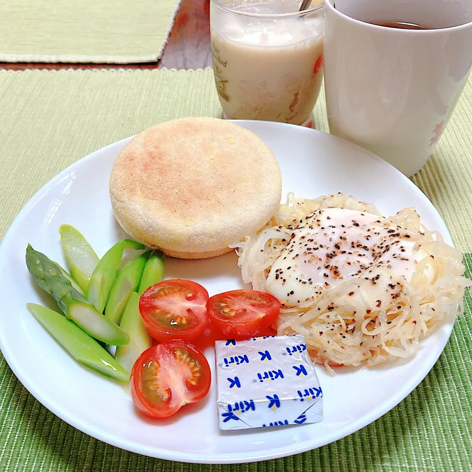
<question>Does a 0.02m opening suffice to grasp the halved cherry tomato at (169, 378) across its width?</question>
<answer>no</answer>
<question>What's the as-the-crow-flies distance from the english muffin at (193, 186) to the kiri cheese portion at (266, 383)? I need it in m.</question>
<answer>0.116m</answer>
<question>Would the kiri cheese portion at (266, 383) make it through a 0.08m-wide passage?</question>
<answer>yes</answer>
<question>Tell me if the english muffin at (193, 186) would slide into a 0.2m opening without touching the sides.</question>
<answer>yes</answer>
